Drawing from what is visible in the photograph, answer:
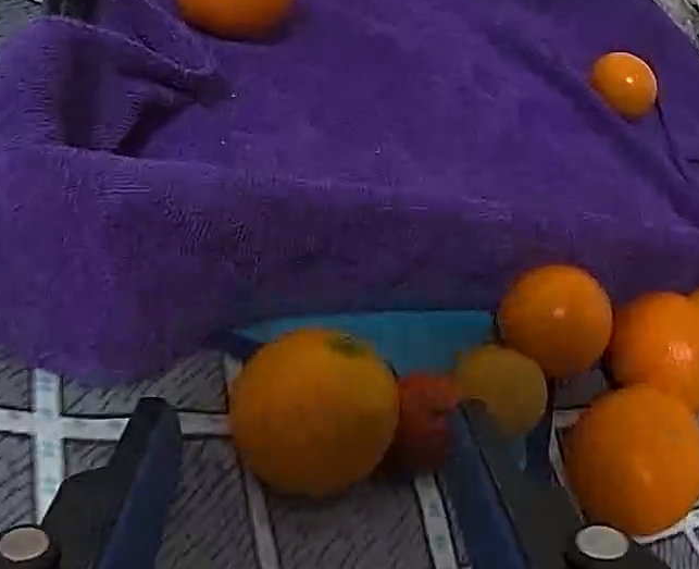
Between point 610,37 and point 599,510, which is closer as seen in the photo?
point 599,510

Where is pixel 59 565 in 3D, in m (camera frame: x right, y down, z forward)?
(-0.035, 0.035, 0.071)

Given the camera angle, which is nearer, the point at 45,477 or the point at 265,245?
the point at 45,477

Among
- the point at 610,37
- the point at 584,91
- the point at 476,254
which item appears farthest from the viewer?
the point at 610,37

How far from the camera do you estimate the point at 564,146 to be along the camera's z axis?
26.0 centimetres

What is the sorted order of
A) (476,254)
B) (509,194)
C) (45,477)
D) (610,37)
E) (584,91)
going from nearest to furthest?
(45,477)
(476,254)
(509,194)
(584,91)
(610,37)

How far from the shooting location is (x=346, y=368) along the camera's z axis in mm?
128

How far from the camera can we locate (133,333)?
13.3cm

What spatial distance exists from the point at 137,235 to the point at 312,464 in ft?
0.18

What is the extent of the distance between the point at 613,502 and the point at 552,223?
0.07 metres

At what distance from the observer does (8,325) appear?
127 mm

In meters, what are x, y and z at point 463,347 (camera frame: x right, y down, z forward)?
(0.031, 0.017, 0.178)

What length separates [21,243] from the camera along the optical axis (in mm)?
122

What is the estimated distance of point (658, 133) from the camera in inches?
12.12

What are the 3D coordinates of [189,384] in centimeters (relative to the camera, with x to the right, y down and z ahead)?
(-3.4, 2.2, 14.1)

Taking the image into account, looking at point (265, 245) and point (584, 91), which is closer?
point (265, 245)

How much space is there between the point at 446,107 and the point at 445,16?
0.08 metres

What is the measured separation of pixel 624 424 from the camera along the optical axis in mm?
154

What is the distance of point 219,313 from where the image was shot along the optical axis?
14.6 centimetres

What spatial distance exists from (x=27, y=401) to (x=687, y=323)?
0.17 metres

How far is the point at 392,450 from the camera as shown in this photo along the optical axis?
5.64 inches

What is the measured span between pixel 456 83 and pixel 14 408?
0.666 feet

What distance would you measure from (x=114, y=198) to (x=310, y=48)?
0.14 m
